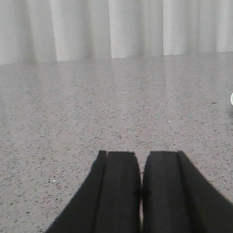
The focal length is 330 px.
pixel [188, 93] ↔ the curtain near [129, 5] distance - 33.5 cm
the curtain near [129, 5] z-depth - 74.7 cm
pixel [232, 33] camera range - 75.2 cm
pixel [98, 138] or pixel [220, 3] nearer camera - pixel [98, 138]
pixel [182, 26] distance from lens - 75.9 cm
nearest to cam (pixel [66, 35]|pixel [76, 176]) - pixel [76, 176]
range to pixel [188, 93] - 50.9 cm
range pixel [66, 35] to pixel [98, 138] - 45.9 cm
